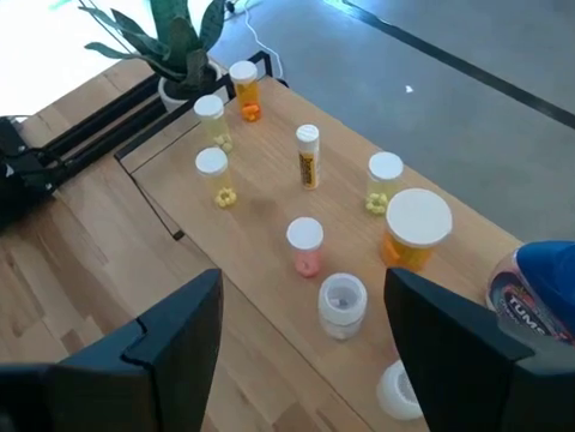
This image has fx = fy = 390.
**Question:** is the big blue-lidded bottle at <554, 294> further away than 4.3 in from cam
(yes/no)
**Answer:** Yes.

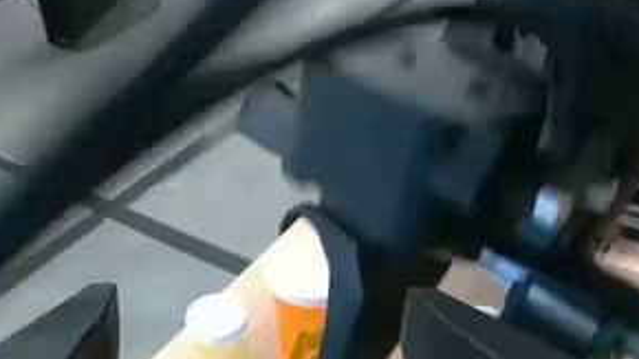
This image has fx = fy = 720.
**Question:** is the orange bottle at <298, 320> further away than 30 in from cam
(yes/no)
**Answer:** No.

